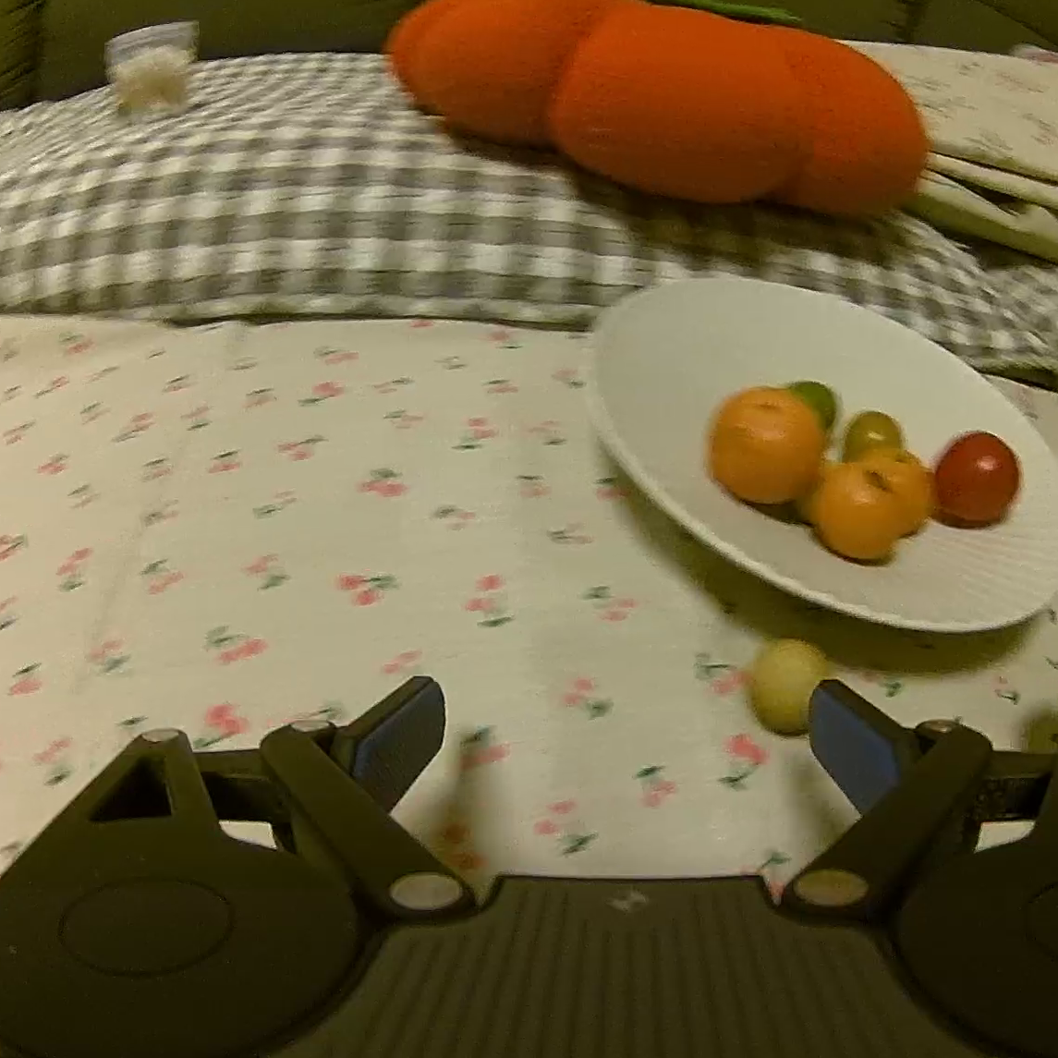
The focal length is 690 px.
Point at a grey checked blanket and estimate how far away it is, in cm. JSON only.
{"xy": [300, 187], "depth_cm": 28.6}
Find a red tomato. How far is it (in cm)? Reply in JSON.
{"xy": [978, 475], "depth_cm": 24.0}
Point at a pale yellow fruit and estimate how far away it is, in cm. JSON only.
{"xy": [787, 671], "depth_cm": 18.8}
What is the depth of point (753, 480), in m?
0.23
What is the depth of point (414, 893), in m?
0.06
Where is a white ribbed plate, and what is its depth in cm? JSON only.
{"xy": [680, 346], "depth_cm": 28.6}
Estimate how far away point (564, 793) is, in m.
0.17
